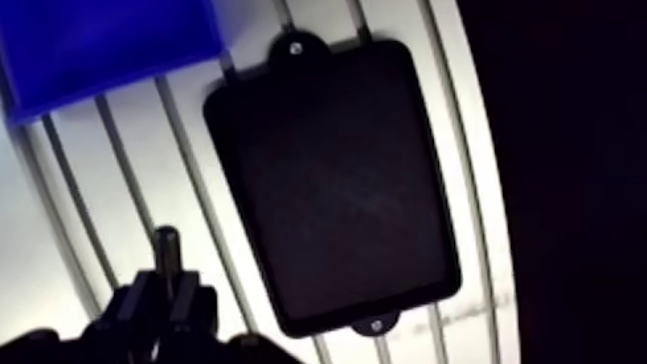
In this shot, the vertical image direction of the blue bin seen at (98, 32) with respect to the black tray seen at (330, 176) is up.
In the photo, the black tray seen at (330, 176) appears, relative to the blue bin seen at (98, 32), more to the right.
